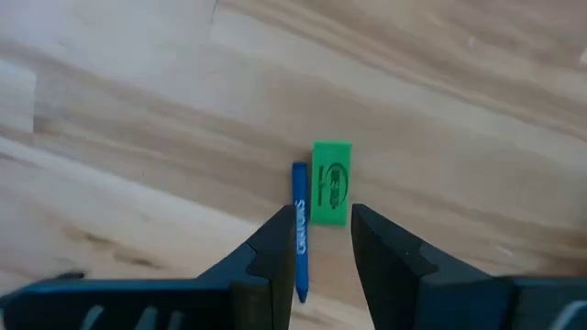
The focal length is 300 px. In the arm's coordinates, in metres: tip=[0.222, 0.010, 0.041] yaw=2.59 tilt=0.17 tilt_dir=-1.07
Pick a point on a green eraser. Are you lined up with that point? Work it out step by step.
Green eraser: pixel (331, 181)
Going straight down, the gripper lands at: (333, 176)
Gap right in the image ~ -0.001 m
Gap up in the image ~ -0.003 m
Image right, in the arm's axes = (cos(yaw), sin(yaw)) = (cos(2.59), sin(2.59)) = (-0.852, 0.524)
Image up, in the arm's axes = (-sin(yaw), cos(yaw)) = (-0.524, -0.852)
Move = gap right * image right + gap up * image up = -0.001 * (-0.852, 0.524) + (-0.003) * (-0.524, -0.852) = (0.002, 0.002) m
Target = tip + move = (0.222, 0.010) + (0.002, 0.002) = (0.224, 0.012) m
Distance to move = sqrt(0.002**2 + 0.002**2) = 0.003 m
Lined up (within 0.02 m)? 0.003 < 0.02, so yes
